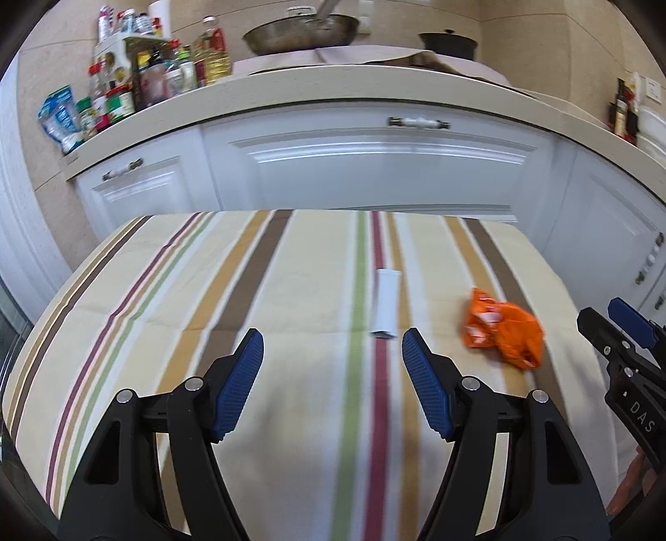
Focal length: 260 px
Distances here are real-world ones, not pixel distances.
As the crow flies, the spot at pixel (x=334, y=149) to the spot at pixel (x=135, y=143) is 400 millimeters.
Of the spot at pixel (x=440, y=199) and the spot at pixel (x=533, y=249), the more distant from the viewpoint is the spot at pixel (x=440, y=199).
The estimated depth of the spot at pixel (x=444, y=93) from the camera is 344 millimeters.
